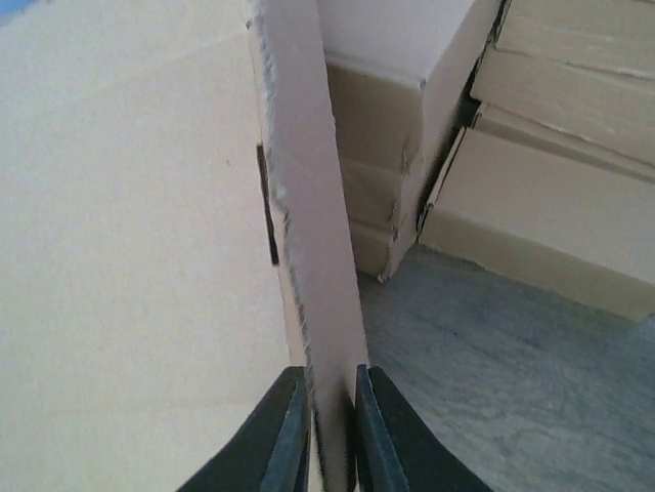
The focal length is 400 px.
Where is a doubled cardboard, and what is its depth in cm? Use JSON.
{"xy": [604, 108], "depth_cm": 30.8}
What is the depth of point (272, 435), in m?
0.063
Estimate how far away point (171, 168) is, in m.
0.208
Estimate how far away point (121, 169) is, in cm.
22.2
